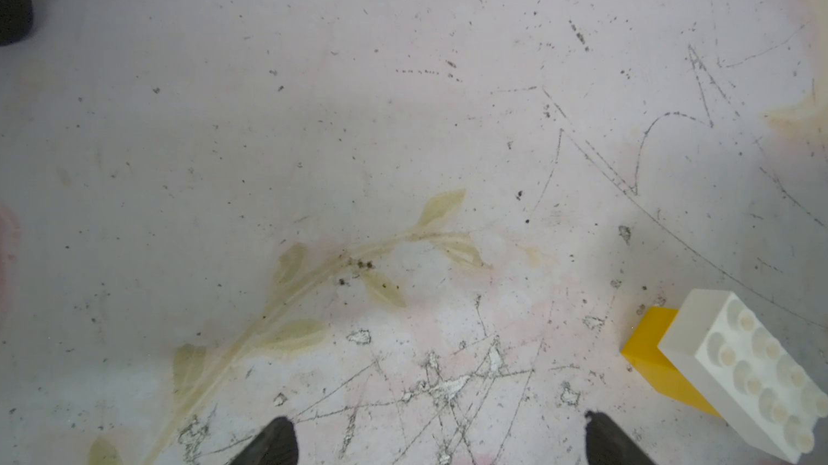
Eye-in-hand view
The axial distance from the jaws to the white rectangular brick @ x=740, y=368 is 4.3 cm.
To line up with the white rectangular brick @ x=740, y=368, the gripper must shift right.
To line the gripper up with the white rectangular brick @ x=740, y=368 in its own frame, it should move 11.8 cm to the right and 2.3 cm down.
